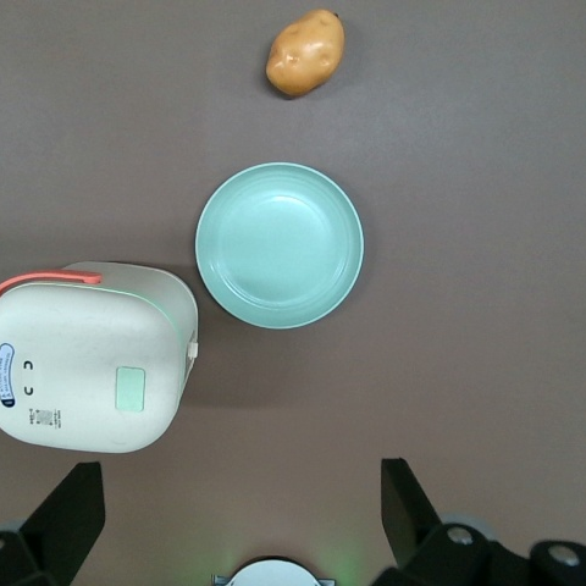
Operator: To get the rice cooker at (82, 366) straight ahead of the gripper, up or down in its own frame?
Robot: down
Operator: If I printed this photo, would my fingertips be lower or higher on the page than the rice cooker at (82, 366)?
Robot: lower
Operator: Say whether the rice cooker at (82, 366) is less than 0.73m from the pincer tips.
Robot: yes
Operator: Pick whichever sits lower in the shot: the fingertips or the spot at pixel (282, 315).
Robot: the fingertips
